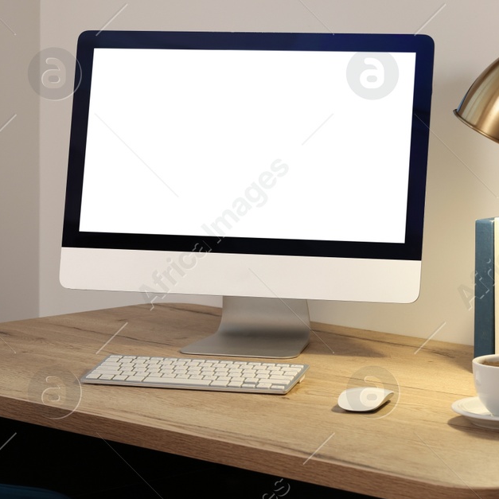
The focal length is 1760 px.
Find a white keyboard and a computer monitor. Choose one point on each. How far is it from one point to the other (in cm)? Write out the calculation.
White keyboard: pixel (196, 375), depth ≈ 219.3 cm
Computer monitor: pixel (249, 173), depth ≈ 239.5 cm
Difference in the image plane ≈ 26.6 cm
Depth difference = 239.5 - 219.3 = 20.2 cm
Straight-line distance = sqrt(difference in the image plane^2 + depth difference^2) = sqrt(26.6^2 + 20.2^2) = 33.4 cm
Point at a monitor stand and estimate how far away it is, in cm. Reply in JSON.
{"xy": [258, 329], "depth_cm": 246.2}
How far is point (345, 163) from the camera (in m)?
2.365
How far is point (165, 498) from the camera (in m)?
2.668
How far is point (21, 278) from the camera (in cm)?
314.2
